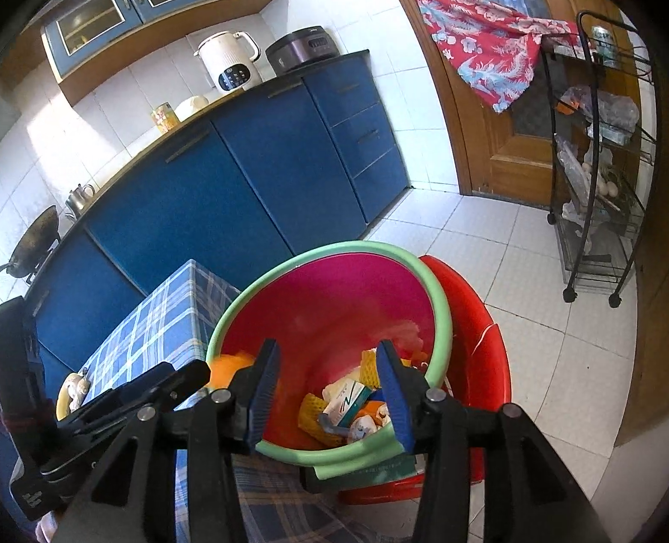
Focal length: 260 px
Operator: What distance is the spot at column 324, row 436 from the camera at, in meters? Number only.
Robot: 0.325
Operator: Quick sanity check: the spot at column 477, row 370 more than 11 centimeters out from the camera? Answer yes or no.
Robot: Yes
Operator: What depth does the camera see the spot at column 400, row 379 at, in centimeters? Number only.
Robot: 8.6
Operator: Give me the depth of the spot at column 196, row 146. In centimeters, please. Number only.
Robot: 60.9
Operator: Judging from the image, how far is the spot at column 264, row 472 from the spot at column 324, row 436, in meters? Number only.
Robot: 0.159
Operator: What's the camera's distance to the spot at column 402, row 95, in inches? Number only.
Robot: 37.8
